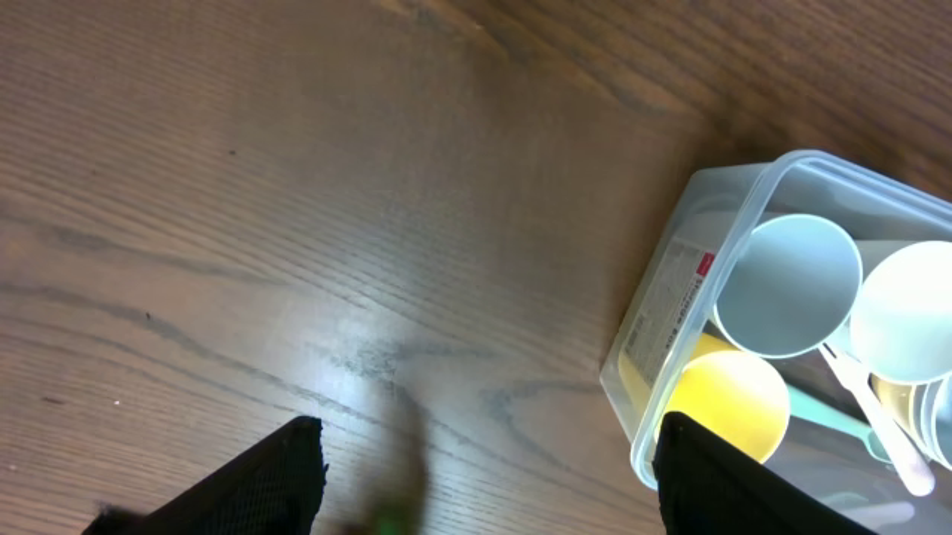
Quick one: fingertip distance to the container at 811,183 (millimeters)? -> 236
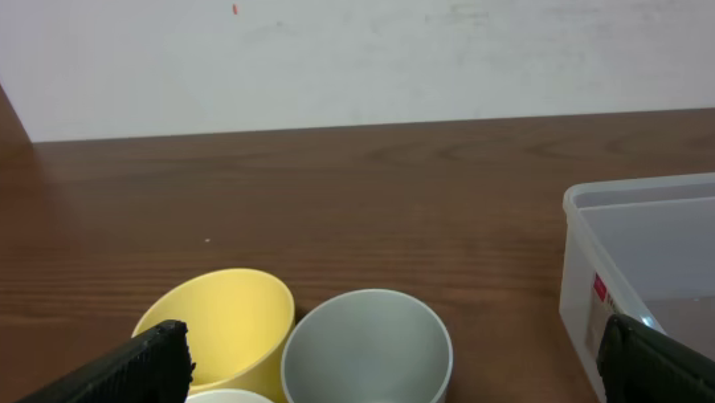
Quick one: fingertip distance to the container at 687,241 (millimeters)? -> 285
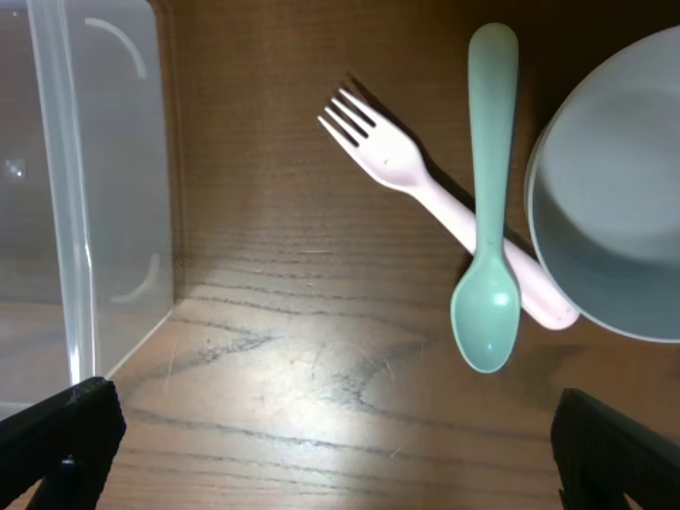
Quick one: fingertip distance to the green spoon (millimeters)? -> 154
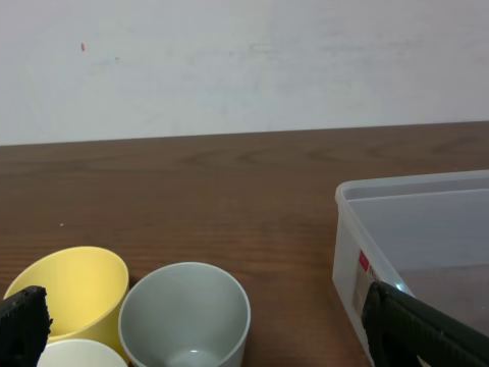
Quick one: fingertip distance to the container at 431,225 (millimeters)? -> 284
